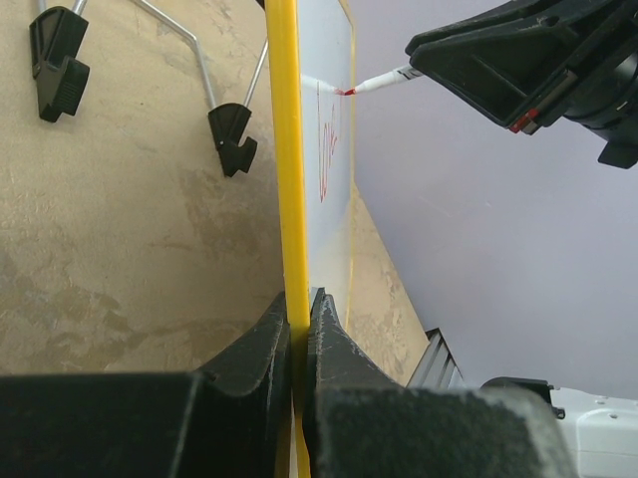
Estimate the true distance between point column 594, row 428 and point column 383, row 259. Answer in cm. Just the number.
35.0
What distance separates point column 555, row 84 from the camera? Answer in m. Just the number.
0.245
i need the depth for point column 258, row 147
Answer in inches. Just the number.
16.9
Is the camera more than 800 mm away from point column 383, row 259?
no
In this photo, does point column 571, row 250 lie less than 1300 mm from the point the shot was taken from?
yes
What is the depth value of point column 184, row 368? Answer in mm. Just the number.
236
